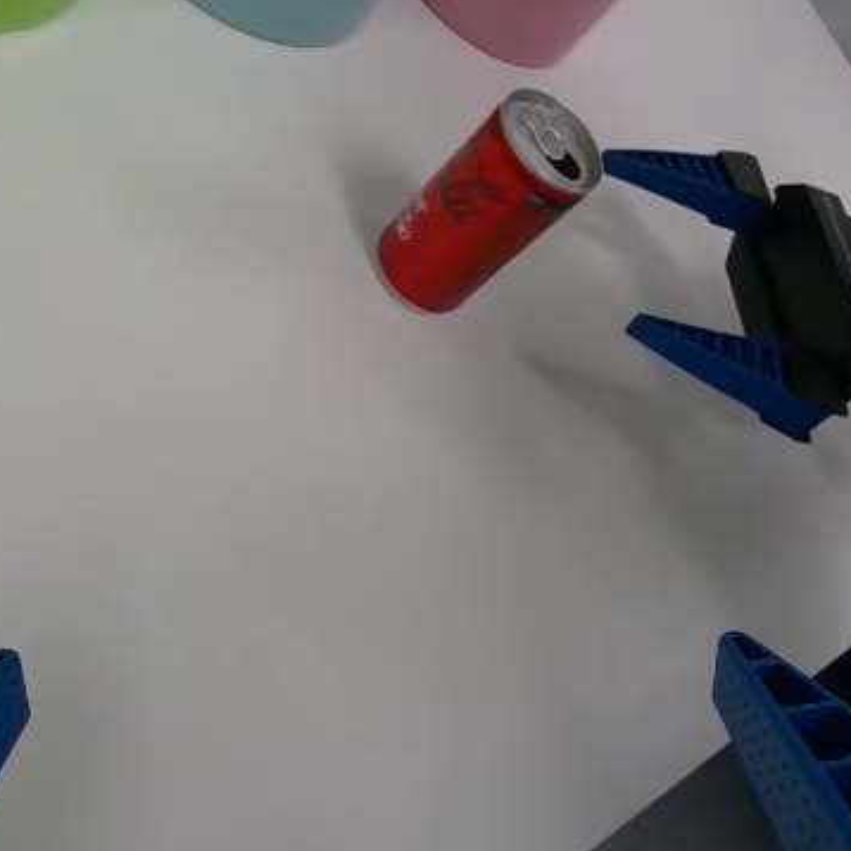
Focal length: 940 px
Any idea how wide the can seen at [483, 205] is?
5.0 cm, roughly.
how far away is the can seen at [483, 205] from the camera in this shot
Somewhere near 38.7 cm.
